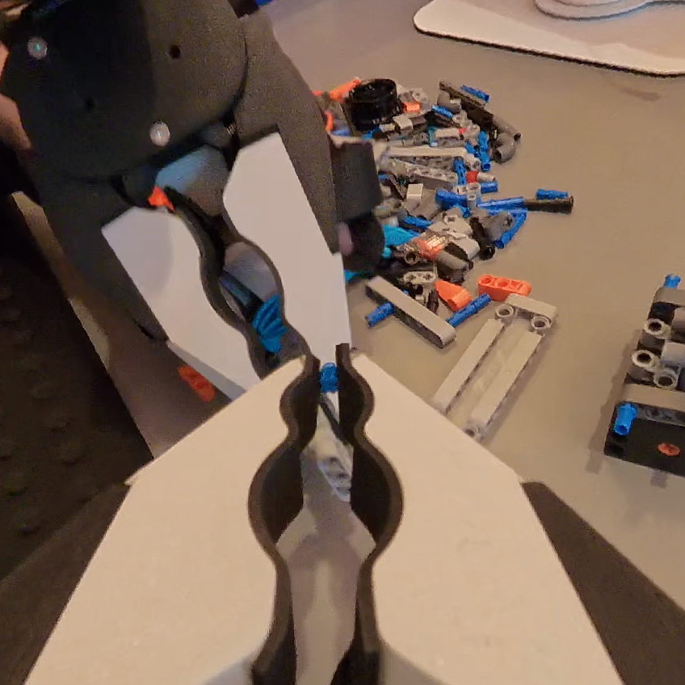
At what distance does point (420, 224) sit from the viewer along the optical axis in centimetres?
34.5

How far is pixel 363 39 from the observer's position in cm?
53.3

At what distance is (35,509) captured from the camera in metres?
0.237

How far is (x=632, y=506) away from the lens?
0.220 meters

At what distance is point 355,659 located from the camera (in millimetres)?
75

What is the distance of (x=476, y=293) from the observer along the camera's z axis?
31.0 centimetres

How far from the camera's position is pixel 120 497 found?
3.48 inches

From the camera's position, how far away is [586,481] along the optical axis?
9.06 inches

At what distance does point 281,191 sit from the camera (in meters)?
0.209
